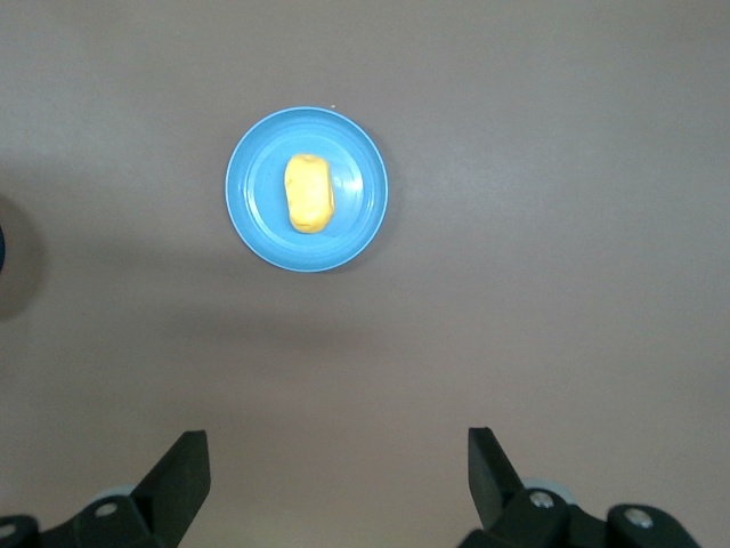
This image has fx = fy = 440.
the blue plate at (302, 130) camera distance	21 in
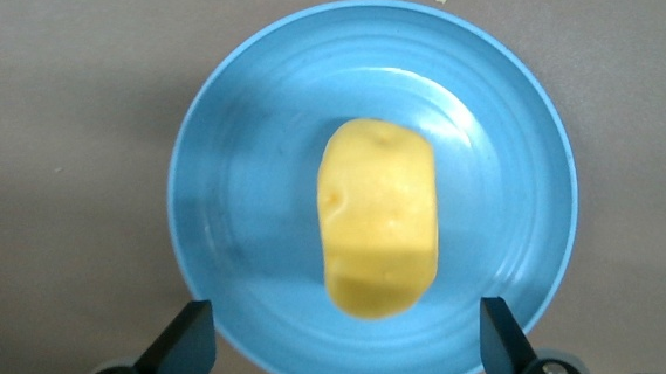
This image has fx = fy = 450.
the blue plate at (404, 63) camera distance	9 in
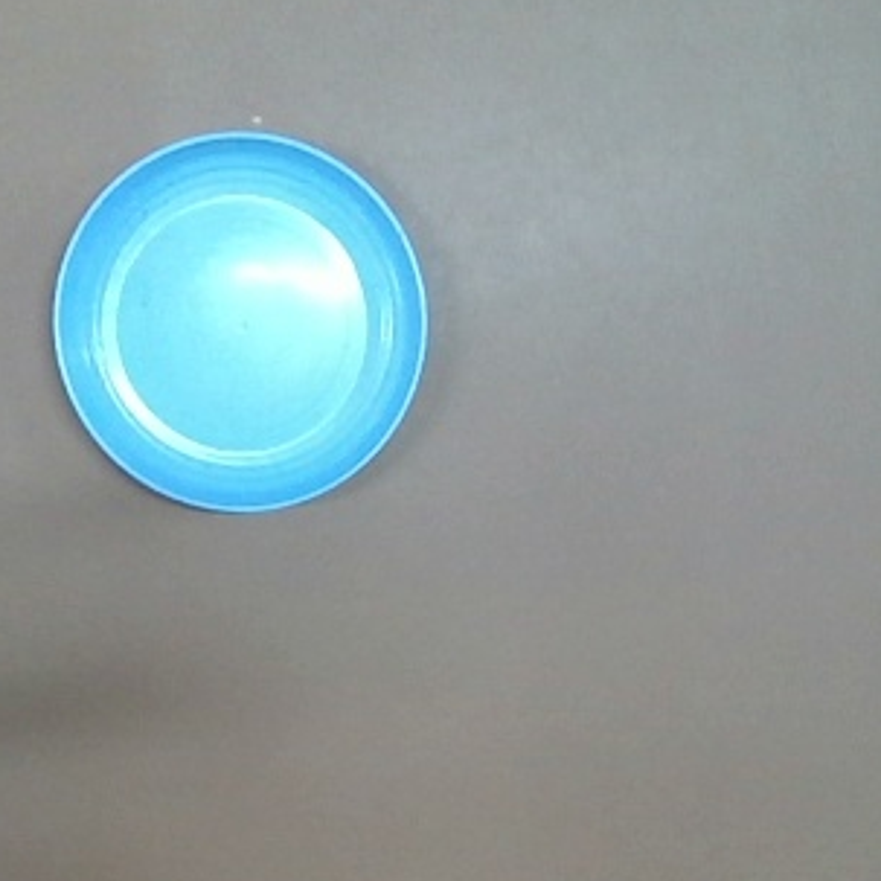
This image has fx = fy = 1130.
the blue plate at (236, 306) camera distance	24 in
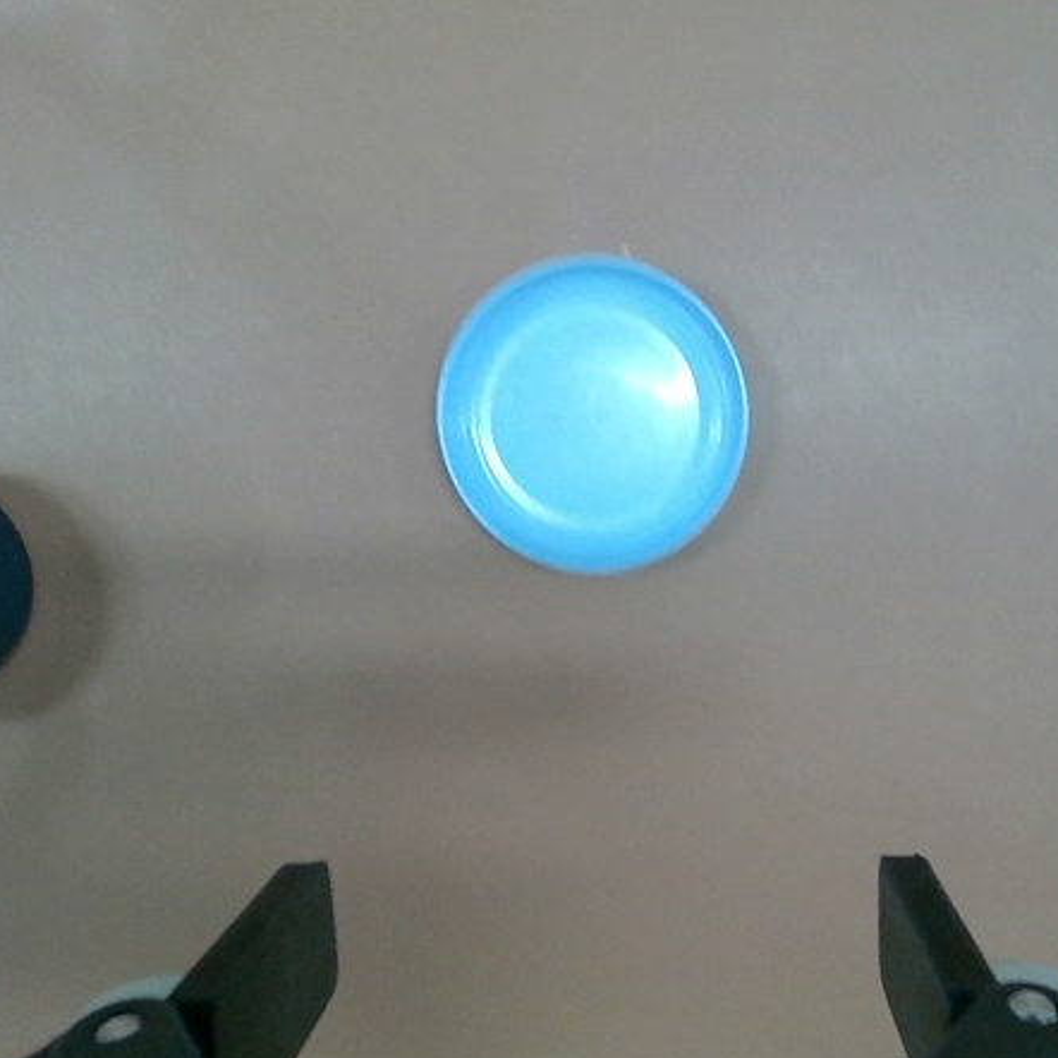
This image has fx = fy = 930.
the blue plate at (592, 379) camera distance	24 in
